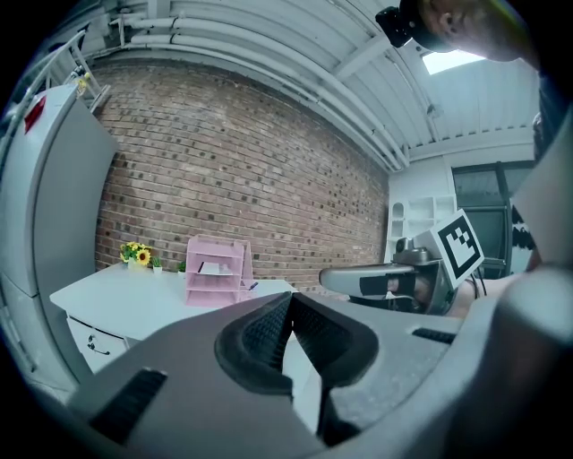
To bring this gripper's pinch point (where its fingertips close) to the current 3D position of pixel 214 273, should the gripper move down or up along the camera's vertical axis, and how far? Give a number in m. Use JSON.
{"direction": "down", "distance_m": 0.130}

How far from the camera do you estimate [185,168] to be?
718 millimetres

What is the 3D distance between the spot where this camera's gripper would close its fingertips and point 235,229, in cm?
87.4

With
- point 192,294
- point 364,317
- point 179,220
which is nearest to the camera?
point 364,317

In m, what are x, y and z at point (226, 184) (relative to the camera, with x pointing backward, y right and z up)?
(-0.859, -0.427, 0.297)

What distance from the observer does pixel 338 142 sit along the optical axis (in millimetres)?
1433

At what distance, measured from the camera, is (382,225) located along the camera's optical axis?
198.4cm

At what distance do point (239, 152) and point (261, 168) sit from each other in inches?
8.13

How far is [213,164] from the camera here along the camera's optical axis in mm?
808

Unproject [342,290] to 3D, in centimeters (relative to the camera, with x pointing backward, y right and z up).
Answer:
(-13.6, 6.0, -7.0)

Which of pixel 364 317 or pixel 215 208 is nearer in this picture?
pixel 364 317

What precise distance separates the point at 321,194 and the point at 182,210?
3.828 ft

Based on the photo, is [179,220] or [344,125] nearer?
[179,220]

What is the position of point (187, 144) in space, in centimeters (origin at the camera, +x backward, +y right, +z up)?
(-70.7, -68.3, 56.1)

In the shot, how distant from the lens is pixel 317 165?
1.253 metres

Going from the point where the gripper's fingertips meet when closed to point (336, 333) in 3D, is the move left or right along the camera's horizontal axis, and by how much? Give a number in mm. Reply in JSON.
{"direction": "right", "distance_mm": 18}

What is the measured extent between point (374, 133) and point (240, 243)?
201.4 cm

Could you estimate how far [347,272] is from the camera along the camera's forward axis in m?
0.136

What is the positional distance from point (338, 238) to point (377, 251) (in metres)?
1.024

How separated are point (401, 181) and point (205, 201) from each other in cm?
289.1

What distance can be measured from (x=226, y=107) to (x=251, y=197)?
2.578 ft

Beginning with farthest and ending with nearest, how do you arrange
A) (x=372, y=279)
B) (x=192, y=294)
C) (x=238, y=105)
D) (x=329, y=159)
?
(x=329, y=159) → (x=238, y=105) → (x=192, y=294) → (x=372, y=279)

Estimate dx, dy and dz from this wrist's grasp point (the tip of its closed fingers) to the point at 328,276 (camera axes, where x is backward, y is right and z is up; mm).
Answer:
(-38, 38, -4)

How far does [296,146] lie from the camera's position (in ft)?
3.723

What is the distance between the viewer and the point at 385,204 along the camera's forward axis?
2055mm

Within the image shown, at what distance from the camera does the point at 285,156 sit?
1.078 meters

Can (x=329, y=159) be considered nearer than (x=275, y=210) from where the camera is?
No
